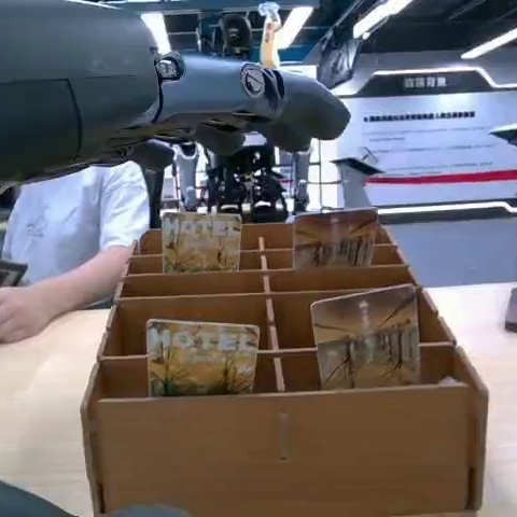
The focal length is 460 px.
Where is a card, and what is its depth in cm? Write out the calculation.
Position in the image: (201, 352)
Edges: (148, 357), (255, 357)
Size in pixels = 255 - 148 = 107 px
Physical size ≈ 5.5 cm
Depth = focal length · physical size / size in pixels = 460 · 5.5 / 107 = 23.6 cm
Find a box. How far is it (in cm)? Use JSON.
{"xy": [294, 449], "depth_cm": 24.2}
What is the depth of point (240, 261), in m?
0.352
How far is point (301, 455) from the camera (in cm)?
24.2
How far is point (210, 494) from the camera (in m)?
0.247
